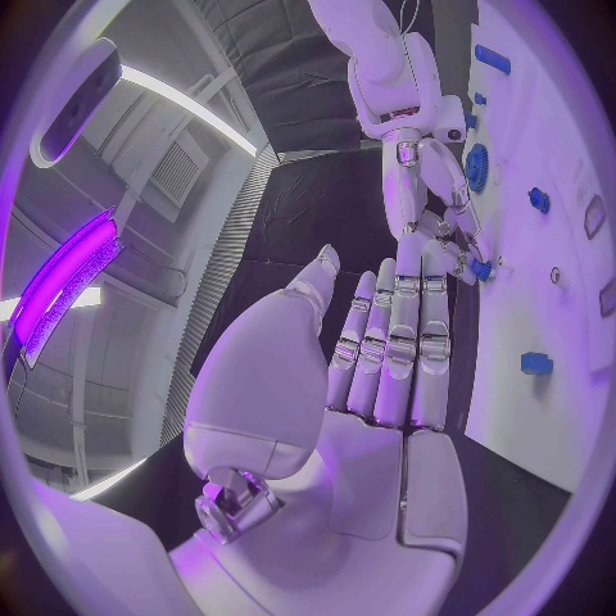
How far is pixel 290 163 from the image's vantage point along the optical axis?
1.365 meters

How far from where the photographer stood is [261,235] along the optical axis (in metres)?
1.263

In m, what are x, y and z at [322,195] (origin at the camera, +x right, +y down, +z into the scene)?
(0.088, -0.618, 1.097)

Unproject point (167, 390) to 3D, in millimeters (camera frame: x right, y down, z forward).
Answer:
(-1589, 738, 1482)

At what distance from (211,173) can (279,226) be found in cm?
159.6

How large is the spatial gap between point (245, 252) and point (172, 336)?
121.8 centimetres

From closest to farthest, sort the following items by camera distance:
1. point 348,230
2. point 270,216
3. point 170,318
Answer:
point 348,230, point 270,216, point 170,318

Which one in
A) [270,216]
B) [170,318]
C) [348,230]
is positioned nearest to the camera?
[348,230]

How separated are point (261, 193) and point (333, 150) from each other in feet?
2.405

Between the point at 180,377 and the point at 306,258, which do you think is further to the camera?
the point at 180,377

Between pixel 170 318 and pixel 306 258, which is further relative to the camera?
pixel 170 318

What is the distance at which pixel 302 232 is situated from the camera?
3.557 feet

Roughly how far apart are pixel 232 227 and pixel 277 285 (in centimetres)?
92.0

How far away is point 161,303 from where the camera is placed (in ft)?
5.155

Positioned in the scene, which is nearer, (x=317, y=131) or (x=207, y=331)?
(x=317, y=131)

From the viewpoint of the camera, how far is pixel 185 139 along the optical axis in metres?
1.485

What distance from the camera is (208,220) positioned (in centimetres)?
173.2

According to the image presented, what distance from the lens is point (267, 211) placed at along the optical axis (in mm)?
1310

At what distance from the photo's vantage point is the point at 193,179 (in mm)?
1740

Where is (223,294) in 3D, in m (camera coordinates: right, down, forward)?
(-0.696, -0.089, 1.306)

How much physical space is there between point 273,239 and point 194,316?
105.7cm

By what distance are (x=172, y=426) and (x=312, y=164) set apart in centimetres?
241.5

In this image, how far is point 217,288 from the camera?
1423 millimetres
